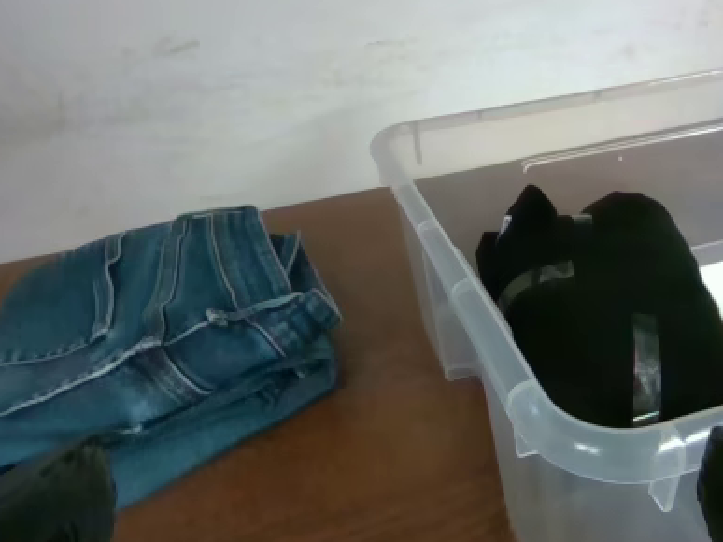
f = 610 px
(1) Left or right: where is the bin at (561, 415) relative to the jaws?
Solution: Right, I think.
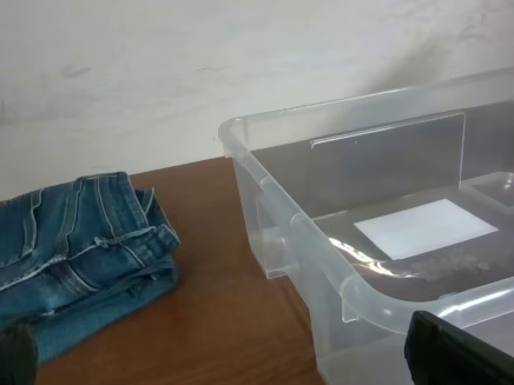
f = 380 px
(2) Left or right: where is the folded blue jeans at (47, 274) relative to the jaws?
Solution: Left, I think.
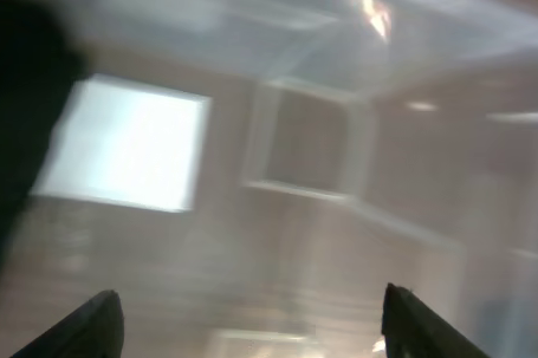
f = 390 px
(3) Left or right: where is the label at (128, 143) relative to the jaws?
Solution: Left, I think.
